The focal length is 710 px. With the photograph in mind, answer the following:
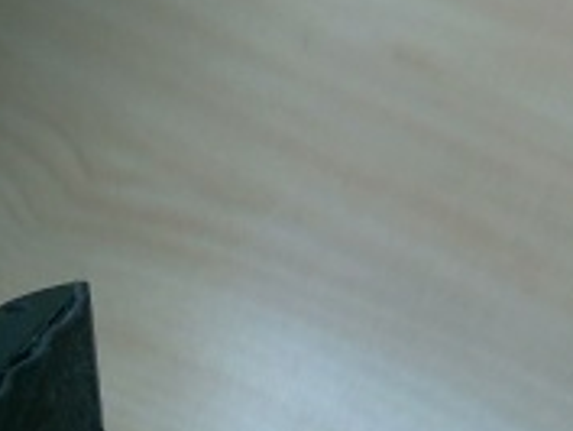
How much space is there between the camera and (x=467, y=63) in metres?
0.291

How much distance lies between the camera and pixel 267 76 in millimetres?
300

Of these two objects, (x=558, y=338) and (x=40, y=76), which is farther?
(x=40, y=76)

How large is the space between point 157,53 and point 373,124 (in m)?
0.102

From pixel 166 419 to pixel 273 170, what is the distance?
102mm

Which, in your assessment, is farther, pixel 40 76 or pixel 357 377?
pixel 40 76

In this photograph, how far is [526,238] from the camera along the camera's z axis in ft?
0.804

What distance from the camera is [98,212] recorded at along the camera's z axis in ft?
0.892

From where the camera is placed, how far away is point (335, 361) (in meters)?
0.229

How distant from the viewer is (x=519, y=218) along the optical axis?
25.0cm

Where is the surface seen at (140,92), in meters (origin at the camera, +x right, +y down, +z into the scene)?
(-0.060, -0.051, 0.302)

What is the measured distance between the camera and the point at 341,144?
0.276 metres

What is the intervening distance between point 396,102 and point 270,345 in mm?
113

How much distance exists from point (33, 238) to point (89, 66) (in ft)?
0.283

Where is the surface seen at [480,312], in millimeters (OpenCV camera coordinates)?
(66, 33, 232)

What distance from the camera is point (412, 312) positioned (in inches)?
9.26

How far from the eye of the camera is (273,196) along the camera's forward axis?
0.875ft

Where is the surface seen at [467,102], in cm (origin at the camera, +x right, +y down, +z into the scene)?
(7.2, -4.5, 28.0)

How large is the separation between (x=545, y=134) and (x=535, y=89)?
23mm

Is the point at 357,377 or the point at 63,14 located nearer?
the point at 357,377

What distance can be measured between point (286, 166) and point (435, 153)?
0.057 m
